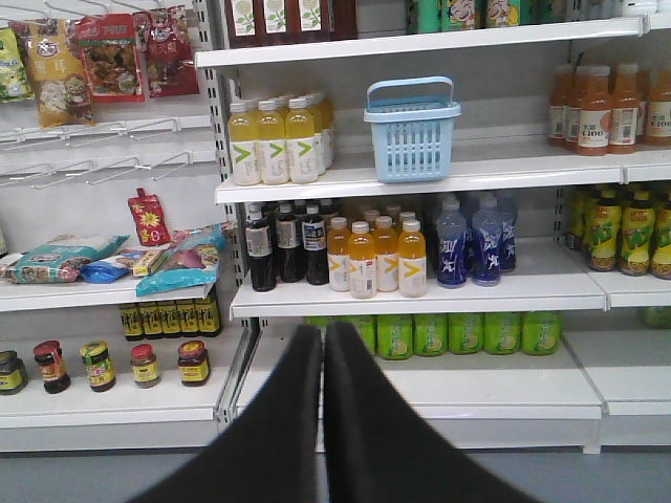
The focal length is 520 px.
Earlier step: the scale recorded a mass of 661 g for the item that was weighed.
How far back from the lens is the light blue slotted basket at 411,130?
1.05m.

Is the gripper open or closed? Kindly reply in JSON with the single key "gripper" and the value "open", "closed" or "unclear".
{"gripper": "unclear"}

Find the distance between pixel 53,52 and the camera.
1.36m.

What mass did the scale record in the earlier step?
The scale recorded a mass of 661 g.

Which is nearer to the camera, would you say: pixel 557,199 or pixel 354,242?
Pixel 354,242.

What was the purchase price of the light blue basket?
The price of the basket cannot be determined from the photograph.

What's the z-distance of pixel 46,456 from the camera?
1.39m.

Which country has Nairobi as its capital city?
Kenya

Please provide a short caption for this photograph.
White shelves stocked with bottles, jars and packets

